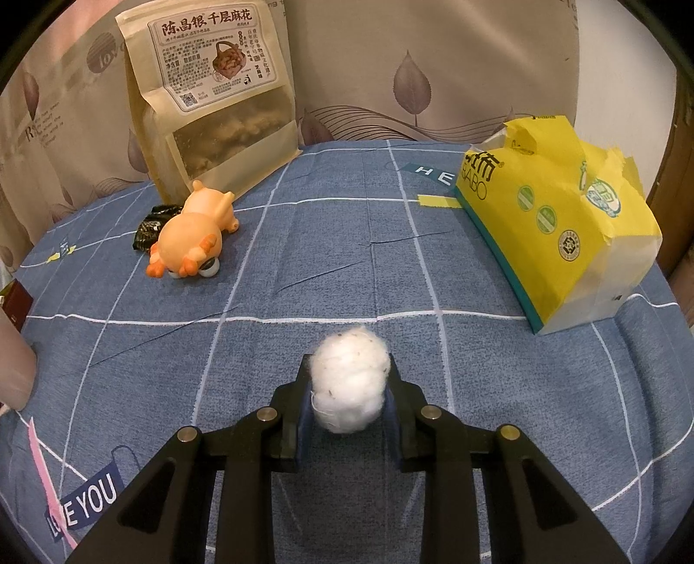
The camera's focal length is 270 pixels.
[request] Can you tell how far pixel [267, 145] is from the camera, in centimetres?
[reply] approx. 25 centimetres
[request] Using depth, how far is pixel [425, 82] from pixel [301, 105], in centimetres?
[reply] approx. 17 centimetres
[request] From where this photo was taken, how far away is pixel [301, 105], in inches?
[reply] approx. 11 inches
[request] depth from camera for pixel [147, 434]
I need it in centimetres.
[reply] approx. 10 centimetres
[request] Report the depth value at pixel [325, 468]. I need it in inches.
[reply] approx. 4 inches
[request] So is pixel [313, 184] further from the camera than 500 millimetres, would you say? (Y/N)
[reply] N
